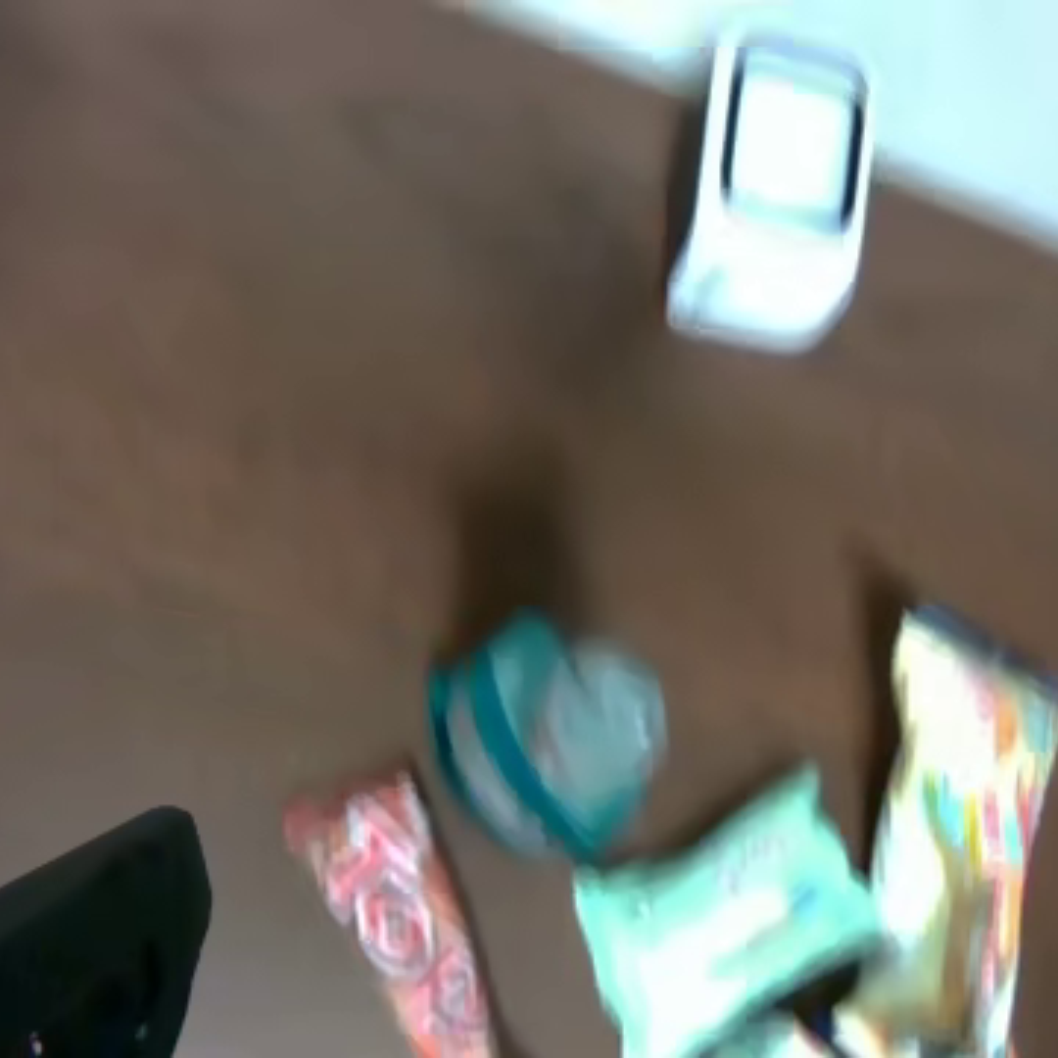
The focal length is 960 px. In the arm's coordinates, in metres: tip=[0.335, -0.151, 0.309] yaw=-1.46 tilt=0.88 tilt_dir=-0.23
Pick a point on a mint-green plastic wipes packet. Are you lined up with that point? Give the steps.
Mint-green plastic wipes packet: at (715, 927)
Where the gripper would land if it went straight down: (352, 874)
Gap right in the picture ≈ 0.142 m
Gap up in the picture ≈ -0.018 m
Picture right, in the arm's axes = (cos(yaw), sin(yaw)) = (cos(-1.46), sin(-1.46)) = (0.111, -0.994)
Picture up, in the arm's axes = (-sin(yaw), cos(yaw)) = (0.994, 0.111)
Move = gap right × picture right + gap up × picture up = 0.142 × (0.111, -0.994) + (-0.018) × (0.994, 0.111) = (-0.002, -0.143) m
Target = tip + move = (0.335, -0.151) + (-0.002, -0.143) = (0.333, -0.294) m
Distance to move = √((-0.002)² + (-0.143)²) = 0.143 m
Lined up (within 0.02 m)? 0.143 ≥ 0.02, so no
